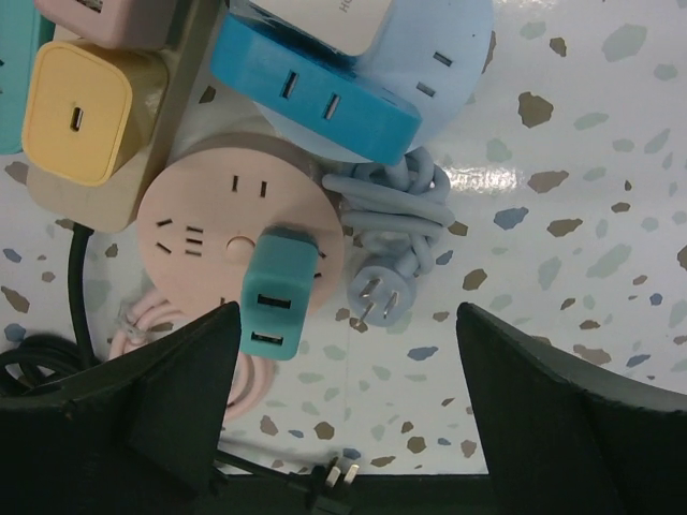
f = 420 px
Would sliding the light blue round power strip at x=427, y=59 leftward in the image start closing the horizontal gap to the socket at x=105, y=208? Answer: Yes
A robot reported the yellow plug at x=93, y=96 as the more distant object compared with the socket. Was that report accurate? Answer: No
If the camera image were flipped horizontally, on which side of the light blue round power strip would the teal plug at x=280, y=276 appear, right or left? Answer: Right
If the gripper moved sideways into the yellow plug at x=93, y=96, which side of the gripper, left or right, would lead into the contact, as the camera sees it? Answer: Left
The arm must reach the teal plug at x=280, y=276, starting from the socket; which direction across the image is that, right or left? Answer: Right
